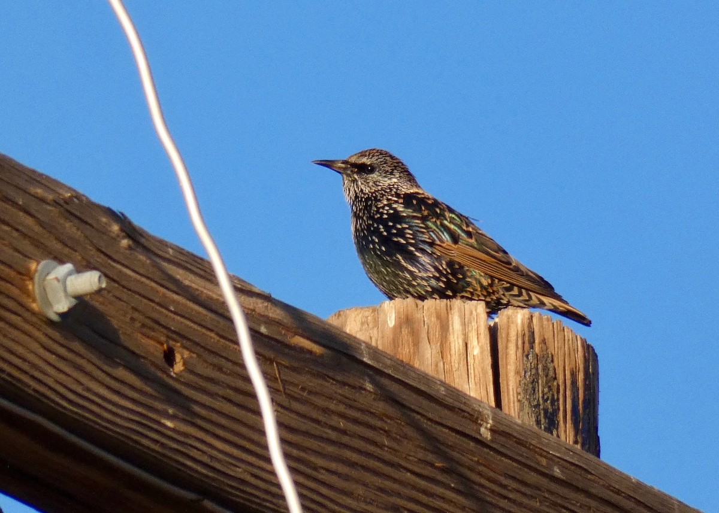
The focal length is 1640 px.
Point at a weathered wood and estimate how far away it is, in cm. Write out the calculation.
Position in the image: (493, 359)
Opposite edges: (338, 312), (597, 400)
Apparent span = sqrt((597 - 338)^2 + (400 - 312)^2) = 274 px
Physical span ≈ 17.5 cm
Depth = focal length * physical span / apparent span = 1640 * 17.5 / 274 = 104.7 cm
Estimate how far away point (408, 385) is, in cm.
89.8
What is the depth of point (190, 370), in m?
0.847
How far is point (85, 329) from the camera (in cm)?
82.8
